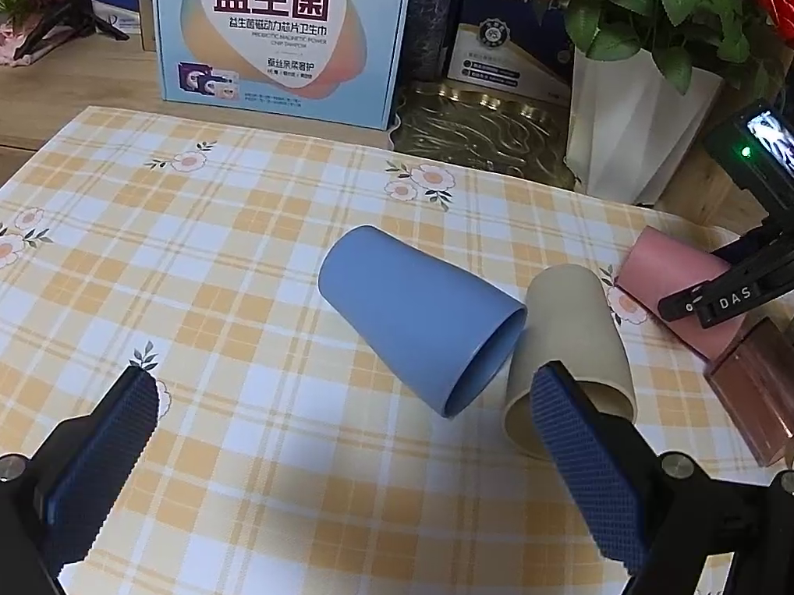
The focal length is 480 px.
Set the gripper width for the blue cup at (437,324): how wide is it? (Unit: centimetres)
6.1 centimetres
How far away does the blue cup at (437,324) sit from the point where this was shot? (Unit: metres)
0.225 metres
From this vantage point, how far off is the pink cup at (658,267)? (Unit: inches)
11.8 inches
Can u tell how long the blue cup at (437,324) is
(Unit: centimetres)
12.2 centimetres
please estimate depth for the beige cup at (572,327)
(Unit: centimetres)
22.9 centimetres
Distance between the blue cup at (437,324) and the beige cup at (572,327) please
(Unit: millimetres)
75 millimetres
